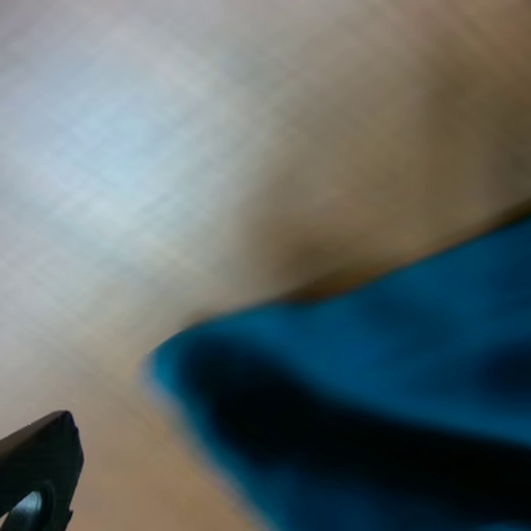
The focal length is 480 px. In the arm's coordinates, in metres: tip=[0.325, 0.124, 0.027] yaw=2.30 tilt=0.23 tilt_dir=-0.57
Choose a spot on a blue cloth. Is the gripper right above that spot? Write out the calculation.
Blue cloth: pixel (368, 398)
Where the gripper would land: (345, 320)
Offset right in the image ≈ 0.008 m
Offset up in the image ≈ -0.027 m
Image right, in the arm's axes = (cos(yaw), sin(yaw)) = (cos(2.30), sin(2.30)) = (-0.666, 0.746)
Image up, in the arm's axes = (-sin(yaw), cos(yaw)) = (-0.746, -0.666)
Move = offset right × image right + offset up × image up = 0.008 × (-0.666, 0.746) + (-0.027) × (-0.746, -0.666) = (0.015, 0.024) m
Target = tip + move = (0.325, 0.124) + (0.015, 0.024) = (0.340, 0.148) m
Distance to move = √(0.015² + 0.024²) = 0.028 m
Lined up (within 0.02 m)? 0.028 ≥ 0.02, so no
